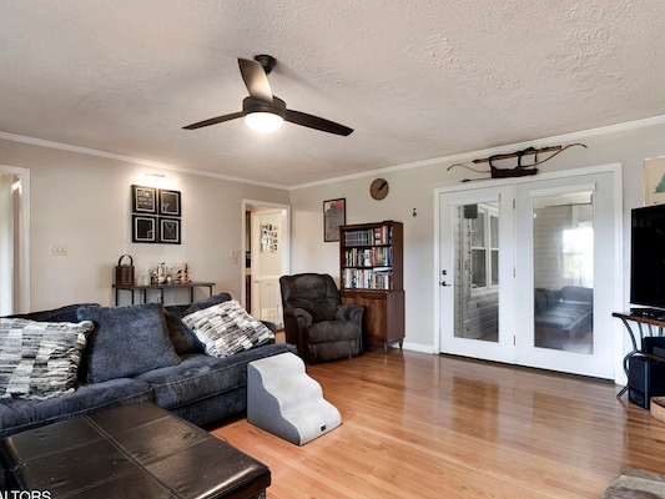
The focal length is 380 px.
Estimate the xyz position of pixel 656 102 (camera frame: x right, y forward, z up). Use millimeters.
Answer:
(2564, 3008, 1157)

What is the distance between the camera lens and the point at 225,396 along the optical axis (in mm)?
2738

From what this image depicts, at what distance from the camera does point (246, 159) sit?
4729mm

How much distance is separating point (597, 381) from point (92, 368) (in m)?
4.24

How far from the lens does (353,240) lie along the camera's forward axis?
5.40m

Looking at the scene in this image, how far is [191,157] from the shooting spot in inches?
184

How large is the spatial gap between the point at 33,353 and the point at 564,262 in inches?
173

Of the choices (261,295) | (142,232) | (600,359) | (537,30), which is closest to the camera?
(537,30)

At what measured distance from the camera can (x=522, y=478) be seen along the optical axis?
2.05m

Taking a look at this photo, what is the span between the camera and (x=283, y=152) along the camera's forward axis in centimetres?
446

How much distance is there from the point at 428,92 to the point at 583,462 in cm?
260

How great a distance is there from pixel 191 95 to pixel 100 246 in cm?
247

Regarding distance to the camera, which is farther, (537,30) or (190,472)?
(537,30)

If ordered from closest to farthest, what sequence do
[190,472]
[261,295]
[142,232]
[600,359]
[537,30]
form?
[190,472] < [537,30] < [600,359] < [142,232] < [261,295]

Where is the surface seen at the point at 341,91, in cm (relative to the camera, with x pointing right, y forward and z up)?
(7, 284, 116)

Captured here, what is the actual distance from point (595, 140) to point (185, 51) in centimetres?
367

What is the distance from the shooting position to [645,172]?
11.1 feet

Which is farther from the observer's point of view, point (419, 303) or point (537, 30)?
point (419, 303)

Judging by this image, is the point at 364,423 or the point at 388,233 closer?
the point at 364,423

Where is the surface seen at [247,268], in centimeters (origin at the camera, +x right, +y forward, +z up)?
(-147, 669, -34)

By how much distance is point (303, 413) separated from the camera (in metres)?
2.60

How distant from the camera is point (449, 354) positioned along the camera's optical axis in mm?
4671

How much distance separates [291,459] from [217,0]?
2.50 meters
